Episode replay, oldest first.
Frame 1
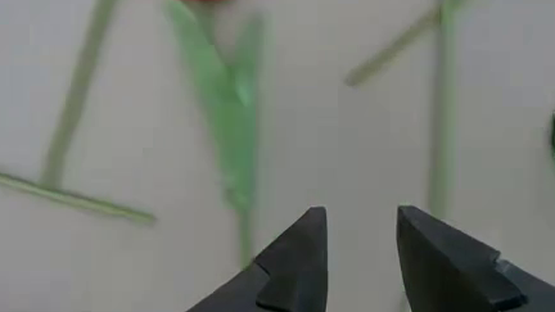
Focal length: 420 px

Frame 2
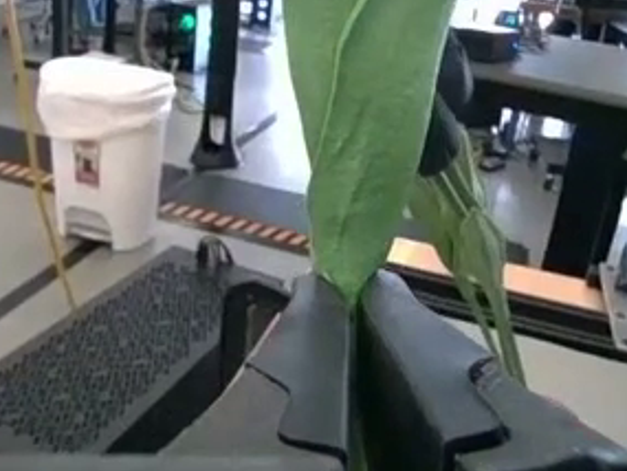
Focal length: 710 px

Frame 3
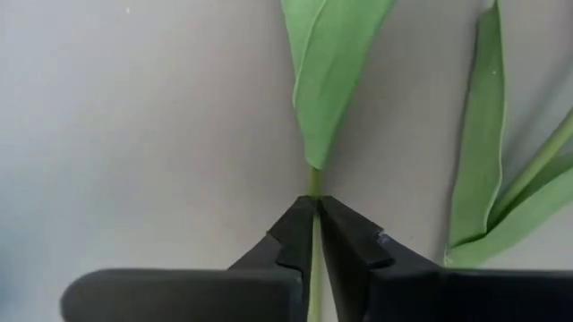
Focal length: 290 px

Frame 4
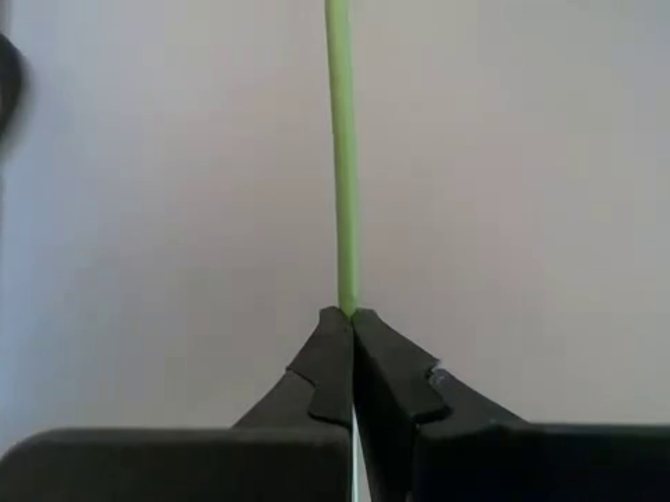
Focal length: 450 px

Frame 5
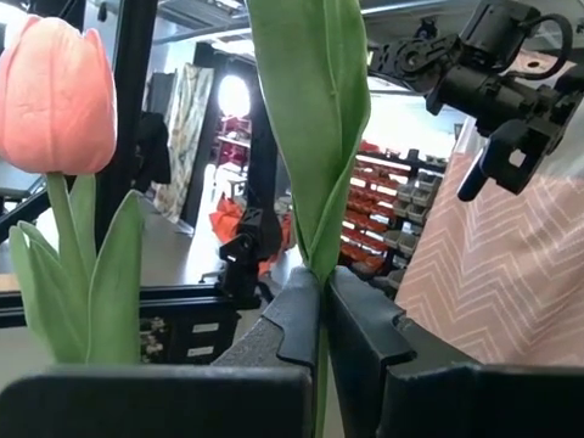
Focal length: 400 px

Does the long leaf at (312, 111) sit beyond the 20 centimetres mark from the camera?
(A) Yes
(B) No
B
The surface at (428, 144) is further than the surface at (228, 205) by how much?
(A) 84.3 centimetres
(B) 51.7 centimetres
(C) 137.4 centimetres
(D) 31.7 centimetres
A
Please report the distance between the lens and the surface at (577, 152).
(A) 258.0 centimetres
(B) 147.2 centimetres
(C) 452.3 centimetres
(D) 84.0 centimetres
B
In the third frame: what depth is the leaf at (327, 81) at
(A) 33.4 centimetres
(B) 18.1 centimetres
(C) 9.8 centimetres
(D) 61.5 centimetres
C
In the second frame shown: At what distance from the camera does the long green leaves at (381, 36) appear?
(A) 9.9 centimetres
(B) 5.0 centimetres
A
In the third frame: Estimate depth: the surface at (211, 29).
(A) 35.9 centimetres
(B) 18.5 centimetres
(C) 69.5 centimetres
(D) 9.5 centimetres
D
